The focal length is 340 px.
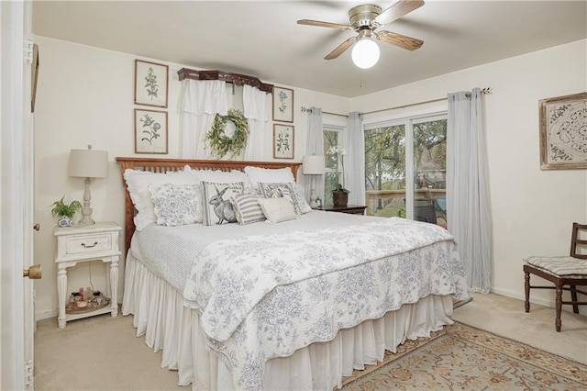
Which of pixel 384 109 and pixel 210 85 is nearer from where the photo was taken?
pixel 210 85

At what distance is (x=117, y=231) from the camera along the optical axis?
3.00m

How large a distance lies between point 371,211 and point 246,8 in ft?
11.6

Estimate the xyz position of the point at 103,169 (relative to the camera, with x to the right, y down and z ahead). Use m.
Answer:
(-1.68, -0.23, 3.00)

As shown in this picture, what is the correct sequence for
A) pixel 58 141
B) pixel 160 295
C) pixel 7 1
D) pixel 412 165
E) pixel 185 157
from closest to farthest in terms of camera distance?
pixel 7 1 < pixel 160 295 < pixel 58 141 < pixel 185 157 < pixel 412 165

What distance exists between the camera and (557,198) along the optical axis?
332 centimetres

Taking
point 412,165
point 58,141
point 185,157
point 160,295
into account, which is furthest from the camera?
point 412,165

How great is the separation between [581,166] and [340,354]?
2909 millimetres

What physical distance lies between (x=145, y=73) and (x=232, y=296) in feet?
9.40

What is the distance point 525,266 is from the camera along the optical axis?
316 cm

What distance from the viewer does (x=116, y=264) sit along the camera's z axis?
3008 mm

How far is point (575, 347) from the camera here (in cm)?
252

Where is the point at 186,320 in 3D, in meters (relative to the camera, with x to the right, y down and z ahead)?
(-0.64, 0.75, 2.04)

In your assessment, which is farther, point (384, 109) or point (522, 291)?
point (384, 109)

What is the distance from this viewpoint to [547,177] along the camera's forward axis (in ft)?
11.1

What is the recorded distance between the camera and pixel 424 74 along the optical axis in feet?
13.8

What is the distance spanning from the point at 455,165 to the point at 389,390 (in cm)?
286

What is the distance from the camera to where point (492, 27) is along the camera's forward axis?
2.88m

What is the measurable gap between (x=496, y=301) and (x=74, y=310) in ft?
13.2

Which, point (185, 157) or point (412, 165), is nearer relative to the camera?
point (185, 157)

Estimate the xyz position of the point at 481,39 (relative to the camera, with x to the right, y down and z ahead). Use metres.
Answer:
(1.72, -1.43, 3.11)

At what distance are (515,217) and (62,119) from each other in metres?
4.59

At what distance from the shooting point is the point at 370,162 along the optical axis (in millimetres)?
5250
